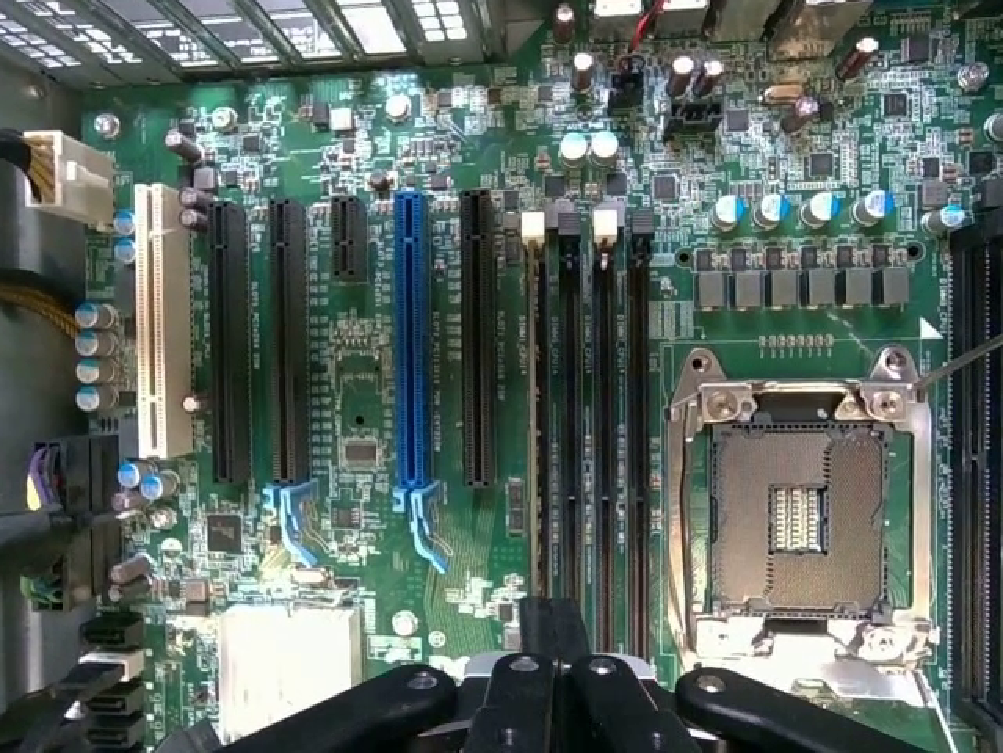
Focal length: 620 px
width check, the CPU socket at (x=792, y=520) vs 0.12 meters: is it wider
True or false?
False
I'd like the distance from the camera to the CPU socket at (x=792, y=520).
About 18.5 centimeters
